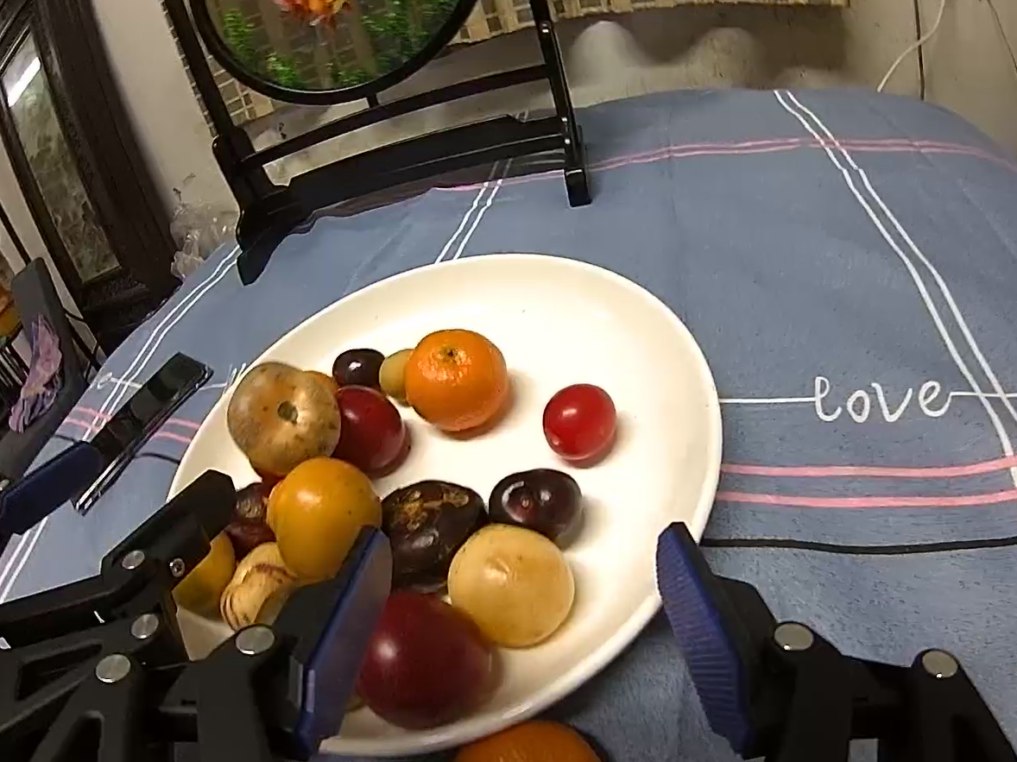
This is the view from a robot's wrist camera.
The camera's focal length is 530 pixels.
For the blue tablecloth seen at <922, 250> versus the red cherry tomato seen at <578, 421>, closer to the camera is the red cherry tomato.
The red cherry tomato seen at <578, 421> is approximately 0.029 m in width.
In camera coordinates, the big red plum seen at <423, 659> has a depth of 0.123 m.
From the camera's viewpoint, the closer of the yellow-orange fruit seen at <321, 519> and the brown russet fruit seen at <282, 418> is the yellow-orange fruit.
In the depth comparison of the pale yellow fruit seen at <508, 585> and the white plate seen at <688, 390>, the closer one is the pale yellow fruit.
